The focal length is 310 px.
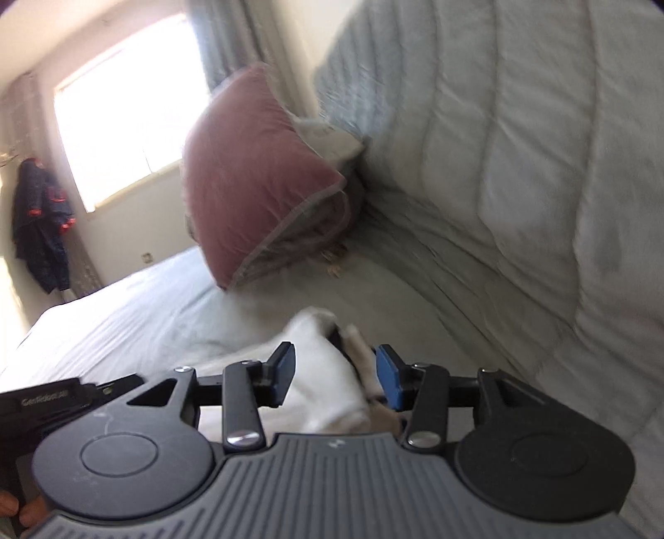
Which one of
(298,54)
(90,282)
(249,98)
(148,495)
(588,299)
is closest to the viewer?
(148,495)

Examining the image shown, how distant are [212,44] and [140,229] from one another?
1.645m

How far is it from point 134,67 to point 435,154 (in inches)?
112.99

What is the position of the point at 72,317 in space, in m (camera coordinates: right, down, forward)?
(-1.310, 0.212, 1.122)

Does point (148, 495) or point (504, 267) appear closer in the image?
point (148, 495)

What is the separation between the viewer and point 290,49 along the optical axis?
75.22 inches

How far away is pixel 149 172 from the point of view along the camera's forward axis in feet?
7.300

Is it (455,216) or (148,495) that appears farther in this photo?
(455,216)

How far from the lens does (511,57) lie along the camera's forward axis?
0.247m

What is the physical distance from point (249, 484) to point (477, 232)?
16.28 inches

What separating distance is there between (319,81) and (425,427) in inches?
58.68

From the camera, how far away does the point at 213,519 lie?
0.111 feet

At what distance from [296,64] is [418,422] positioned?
2.562 m

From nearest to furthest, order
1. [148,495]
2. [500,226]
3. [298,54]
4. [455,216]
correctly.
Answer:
[148,495] → [500,226] → [455,216] → [298,54]

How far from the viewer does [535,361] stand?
0.915 feet

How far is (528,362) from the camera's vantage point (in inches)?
11.32

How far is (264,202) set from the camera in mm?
599

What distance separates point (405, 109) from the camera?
20.60 inches

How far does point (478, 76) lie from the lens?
0.311 meters

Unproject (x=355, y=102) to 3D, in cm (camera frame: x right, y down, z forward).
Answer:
(6.8, -54.2, 86.0)

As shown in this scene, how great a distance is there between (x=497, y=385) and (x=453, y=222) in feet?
1.346

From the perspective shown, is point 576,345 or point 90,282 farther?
point 90,282

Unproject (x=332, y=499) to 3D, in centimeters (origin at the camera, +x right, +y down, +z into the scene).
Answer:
(0.0, 3.7, 4.1)
